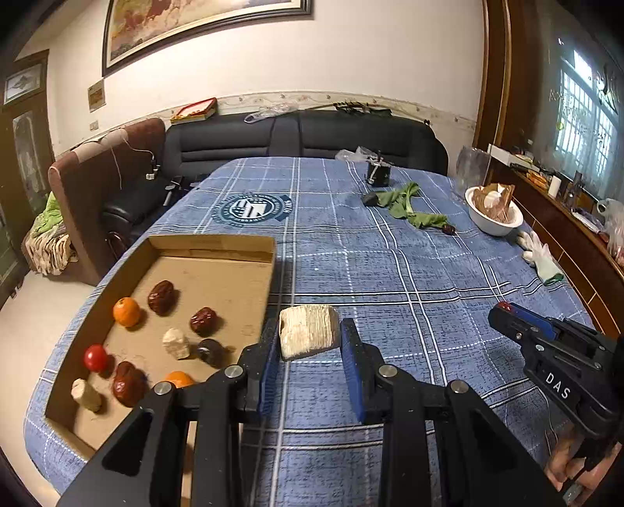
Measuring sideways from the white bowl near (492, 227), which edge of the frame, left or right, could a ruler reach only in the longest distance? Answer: left
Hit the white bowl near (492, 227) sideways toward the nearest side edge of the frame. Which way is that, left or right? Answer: right
